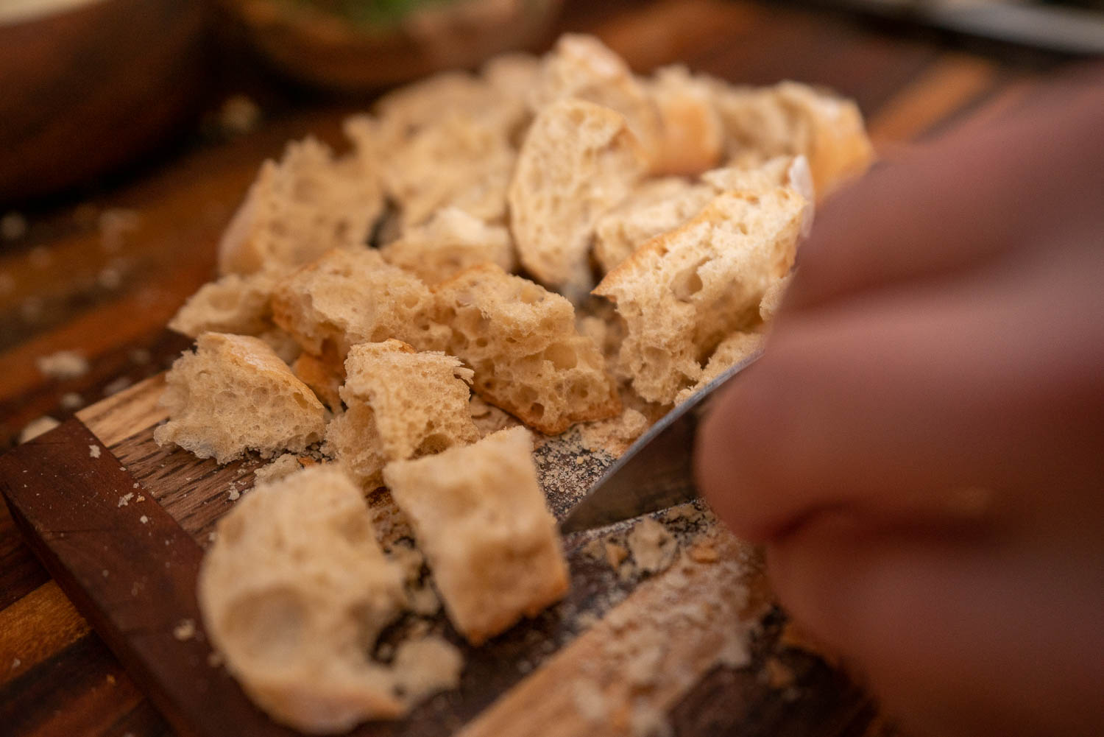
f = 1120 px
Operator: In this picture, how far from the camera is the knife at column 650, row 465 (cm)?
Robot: 18.8 centimeters.
